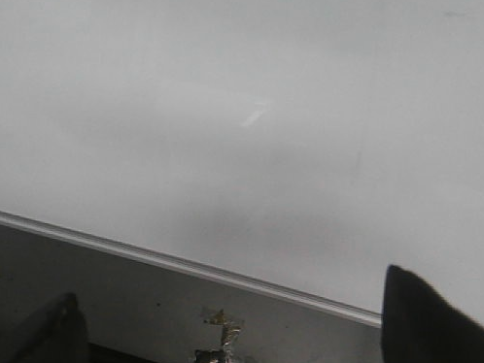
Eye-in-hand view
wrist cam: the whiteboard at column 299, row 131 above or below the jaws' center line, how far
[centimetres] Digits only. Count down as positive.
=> -0.3
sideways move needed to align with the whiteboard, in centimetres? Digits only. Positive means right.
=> +3.9
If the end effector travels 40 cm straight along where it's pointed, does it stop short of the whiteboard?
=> no
